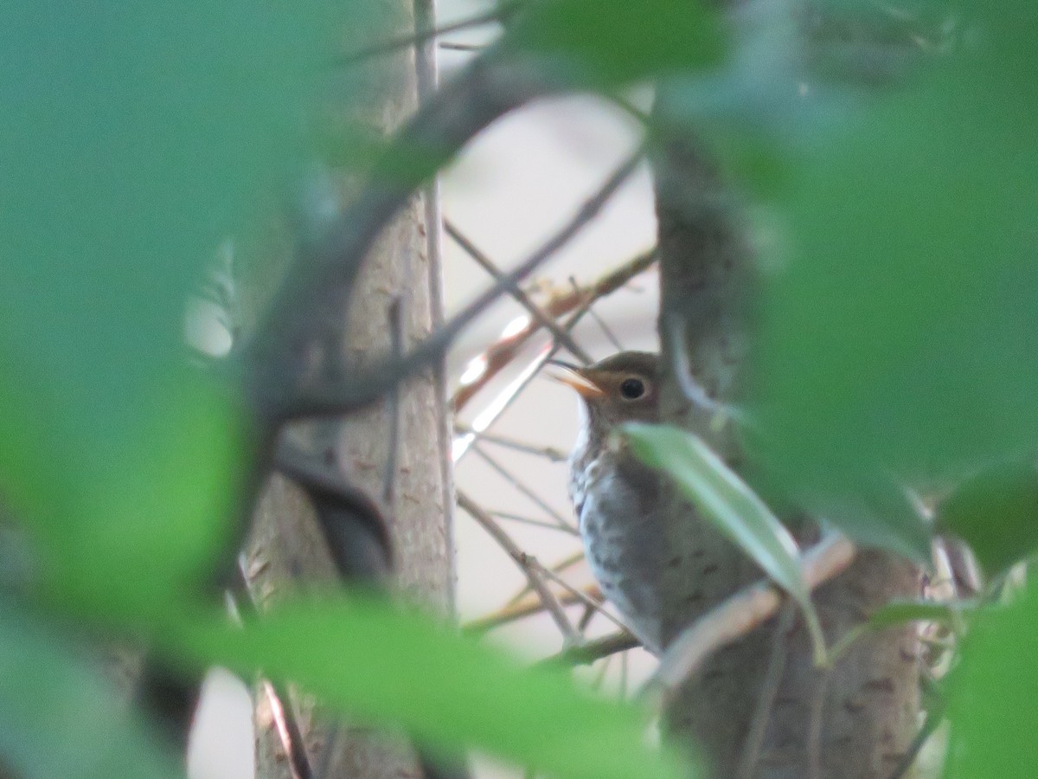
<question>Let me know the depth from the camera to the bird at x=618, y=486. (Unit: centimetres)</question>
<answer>70.7 cm</answer>
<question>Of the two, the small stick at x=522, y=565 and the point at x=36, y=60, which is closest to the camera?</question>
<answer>the point at x=36, y=60</answer>
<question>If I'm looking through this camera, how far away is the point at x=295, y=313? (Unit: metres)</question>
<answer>0.313 m</answer>
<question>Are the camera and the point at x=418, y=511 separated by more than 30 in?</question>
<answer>no</answer>
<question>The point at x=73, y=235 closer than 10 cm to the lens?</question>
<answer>no</answer>
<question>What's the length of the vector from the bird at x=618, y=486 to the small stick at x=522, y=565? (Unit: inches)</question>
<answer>2.3 in</answer>
